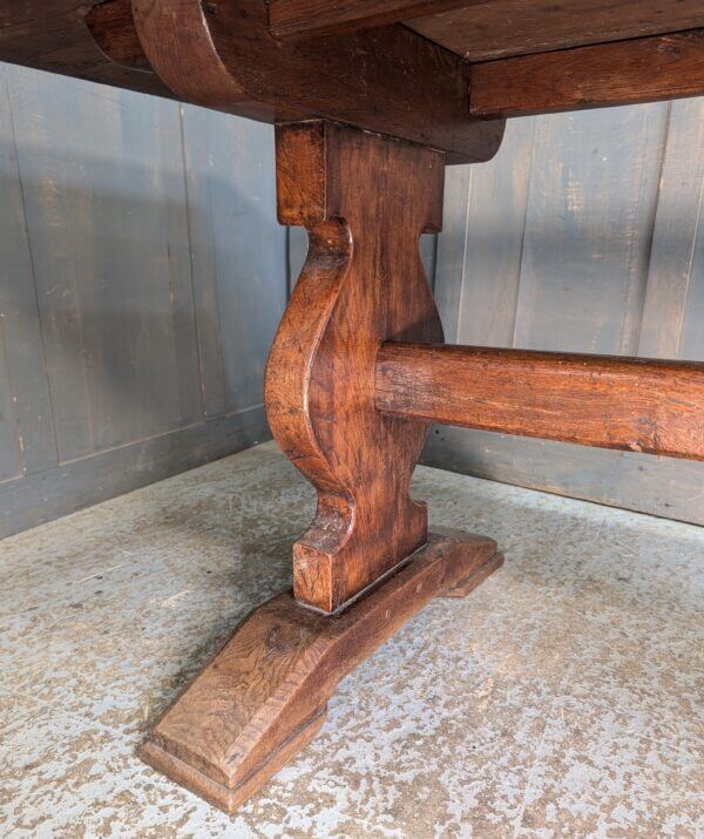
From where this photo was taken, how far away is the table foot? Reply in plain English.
The estimated depth of the table foot from the camera is 95.8 centimetres.
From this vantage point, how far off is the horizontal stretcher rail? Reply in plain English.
The photo places the horizontal stretcher rail at a depth of 95.8 centimetres.
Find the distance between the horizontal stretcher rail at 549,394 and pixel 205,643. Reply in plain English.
The distance from the horizontal stretcher rail at 549,394 to pixel 205,643 is 52.9 centimetres.
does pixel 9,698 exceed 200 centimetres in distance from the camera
no
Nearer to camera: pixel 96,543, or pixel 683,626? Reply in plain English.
Comparing pixel 96,543 and pixel 683,626, the smaller distance from the camera belongs to pixel 683,626.
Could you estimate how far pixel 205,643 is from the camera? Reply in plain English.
Along the camera's viewing axis, pixel 205,643 is 115.2 centimetres out.
